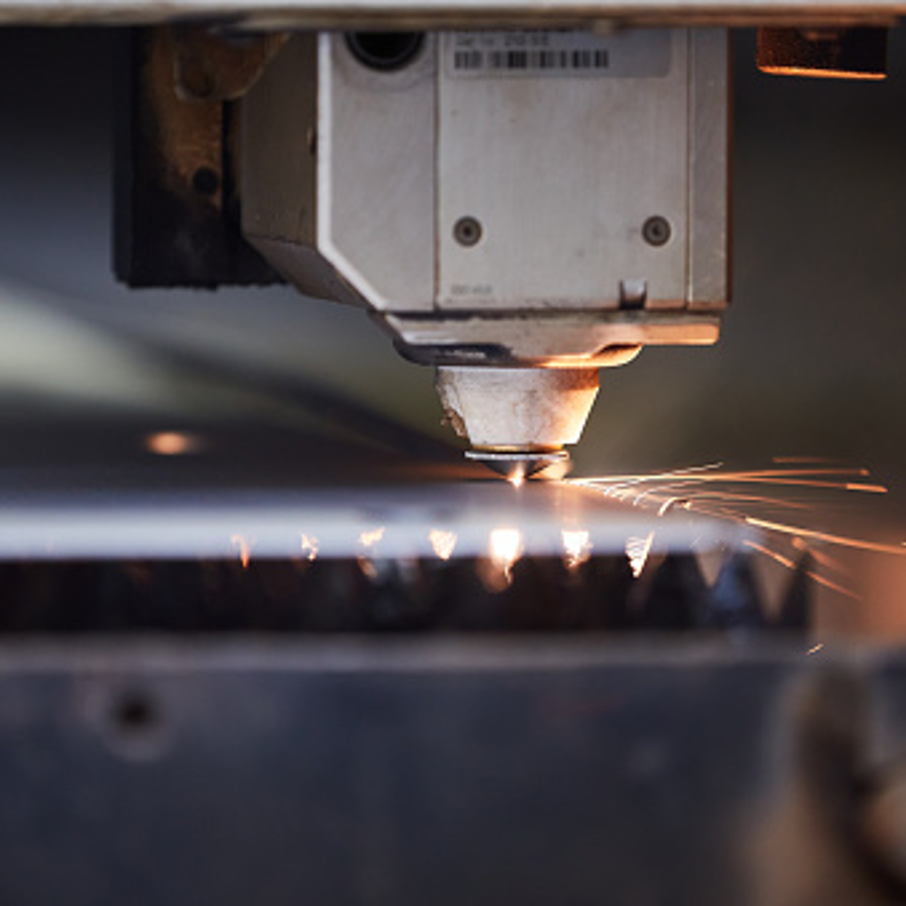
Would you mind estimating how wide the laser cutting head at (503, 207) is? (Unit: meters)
Approx. 0.128 metres.
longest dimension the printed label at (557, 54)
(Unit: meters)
Approx. 0.058 metres.
